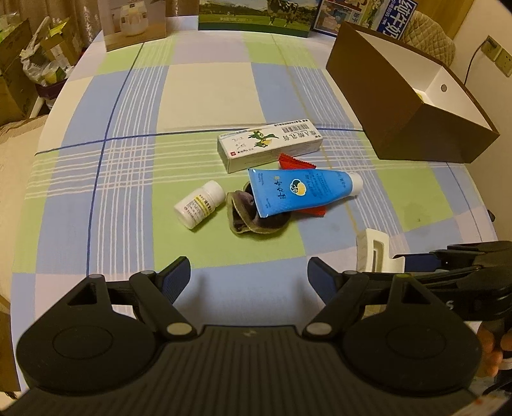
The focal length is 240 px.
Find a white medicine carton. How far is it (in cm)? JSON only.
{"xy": [248, 148], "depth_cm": 25.6}
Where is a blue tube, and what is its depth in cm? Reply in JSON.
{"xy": [280, 191], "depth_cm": 22.1}
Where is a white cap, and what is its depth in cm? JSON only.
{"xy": [356, 178], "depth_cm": 25.5}
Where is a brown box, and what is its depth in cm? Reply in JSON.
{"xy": [383, 77], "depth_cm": 27.1}
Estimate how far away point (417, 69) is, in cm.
41.0
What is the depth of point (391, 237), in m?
0.257
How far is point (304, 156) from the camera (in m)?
0.296
